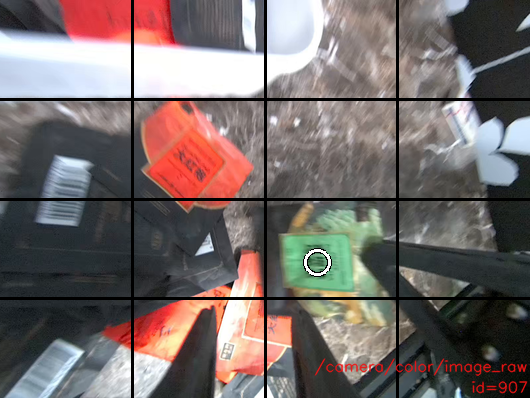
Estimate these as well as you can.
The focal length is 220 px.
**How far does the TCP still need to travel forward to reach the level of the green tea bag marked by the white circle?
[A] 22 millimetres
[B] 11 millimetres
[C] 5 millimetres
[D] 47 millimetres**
[D] 47 millimetres

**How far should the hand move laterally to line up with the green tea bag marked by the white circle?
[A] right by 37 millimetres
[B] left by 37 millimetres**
[A] right by 37 millimetres

